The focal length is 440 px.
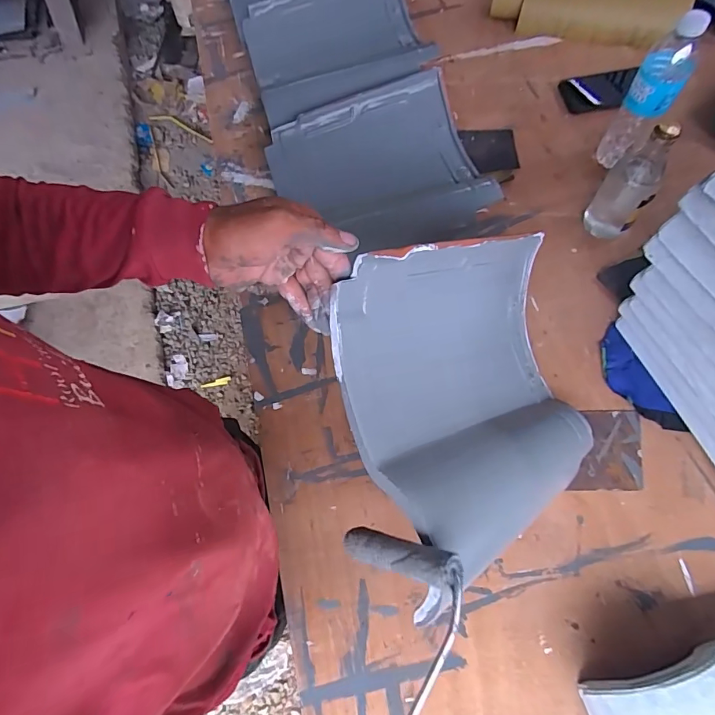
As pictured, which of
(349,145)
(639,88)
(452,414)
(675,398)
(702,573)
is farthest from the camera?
(349,145)

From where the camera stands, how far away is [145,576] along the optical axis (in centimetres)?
24.9

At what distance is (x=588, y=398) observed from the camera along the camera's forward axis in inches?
23.08

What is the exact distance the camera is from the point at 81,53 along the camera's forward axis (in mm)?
1939

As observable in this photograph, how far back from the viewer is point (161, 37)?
6.974 feet

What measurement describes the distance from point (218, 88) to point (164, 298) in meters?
0.869

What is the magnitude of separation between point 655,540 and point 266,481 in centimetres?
46.8

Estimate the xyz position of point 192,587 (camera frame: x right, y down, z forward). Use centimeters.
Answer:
(-11.9, 16.5, 30.7)

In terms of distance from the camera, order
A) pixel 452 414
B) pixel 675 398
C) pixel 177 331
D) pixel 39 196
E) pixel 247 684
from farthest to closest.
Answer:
pixel 177 331 → pixel 247 684 → pixel 675 398 → pixel 452 414 → pixel 39 196

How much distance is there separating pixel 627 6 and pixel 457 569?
1016mm

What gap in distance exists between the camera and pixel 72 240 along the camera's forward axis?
12.86 inches

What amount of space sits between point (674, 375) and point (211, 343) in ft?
4.359

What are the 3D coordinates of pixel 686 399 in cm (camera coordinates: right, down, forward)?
(40.0, 5.2, 54.8)

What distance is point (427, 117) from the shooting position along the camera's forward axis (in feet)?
2.442

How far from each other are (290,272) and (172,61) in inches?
88.11

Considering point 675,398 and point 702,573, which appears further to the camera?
point 675,398

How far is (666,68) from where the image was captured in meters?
0.609

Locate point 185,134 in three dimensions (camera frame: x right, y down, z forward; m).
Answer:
(-0.768, -0.991, 1.936)

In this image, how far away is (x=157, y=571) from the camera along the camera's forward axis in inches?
10.16

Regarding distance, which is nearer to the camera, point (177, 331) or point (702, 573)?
point (702, 573)

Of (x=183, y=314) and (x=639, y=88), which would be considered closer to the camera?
(x=639, y=88)

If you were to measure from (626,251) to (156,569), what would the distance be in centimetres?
72.6

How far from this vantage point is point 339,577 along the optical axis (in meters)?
0.521
